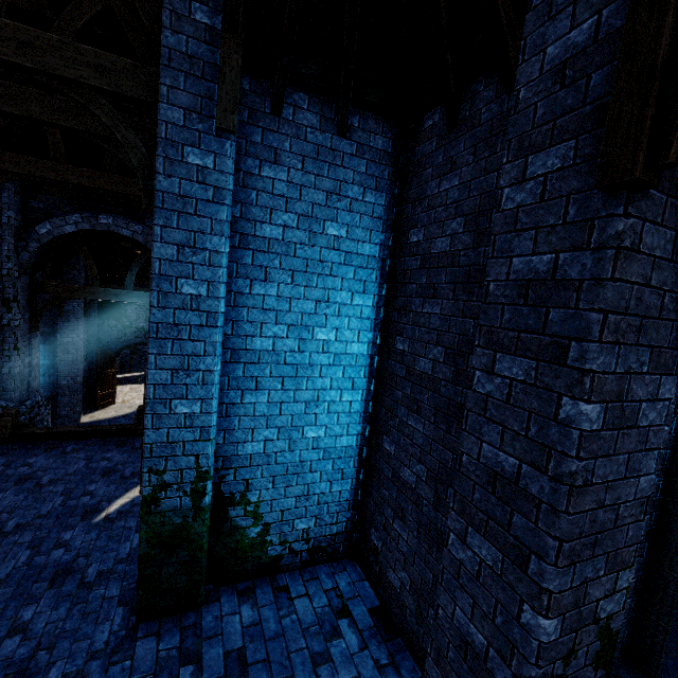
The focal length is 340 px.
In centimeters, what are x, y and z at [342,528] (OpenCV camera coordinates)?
(6, 323, 580)

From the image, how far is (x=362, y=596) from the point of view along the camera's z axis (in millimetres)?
5211

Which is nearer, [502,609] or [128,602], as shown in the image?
[502,609]

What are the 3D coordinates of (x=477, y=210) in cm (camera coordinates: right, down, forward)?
(153, -143, 376)

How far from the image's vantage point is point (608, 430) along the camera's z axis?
228cm

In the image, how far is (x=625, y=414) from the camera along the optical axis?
2326 mm

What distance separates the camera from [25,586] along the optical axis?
4770mm

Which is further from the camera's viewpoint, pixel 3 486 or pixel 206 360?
pixel 3 486

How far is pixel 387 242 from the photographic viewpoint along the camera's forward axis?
530cm

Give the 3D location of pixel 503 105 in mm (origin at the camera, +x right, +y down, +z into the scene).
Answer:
(1702, -2413, 3502)

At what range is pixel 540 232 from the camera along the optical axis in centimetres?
251

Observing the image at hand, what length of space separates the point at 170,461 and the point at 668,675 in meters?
6.35

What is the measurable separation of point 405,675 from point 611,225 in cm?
532

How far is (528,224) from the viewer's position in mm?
2607

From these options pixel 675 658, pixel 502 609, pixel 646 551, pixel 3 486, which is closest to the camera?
pixel 502 609

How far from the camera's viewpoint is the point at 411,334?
475cm

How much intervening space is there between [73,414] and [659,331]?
21.1m

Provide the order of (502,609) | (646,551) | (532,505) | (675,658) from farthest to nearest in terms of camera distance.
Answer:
(675,658), (646,551), (502,609), (532,505)

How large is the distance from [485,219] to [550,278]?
1.49 meters

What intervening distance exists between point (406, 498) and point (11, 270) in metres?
12.6

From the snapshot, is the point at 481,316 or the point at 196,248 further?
the point at 196,248

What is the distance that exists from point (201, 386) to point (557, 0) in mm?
4886

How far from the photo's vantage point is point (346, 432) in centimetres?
555
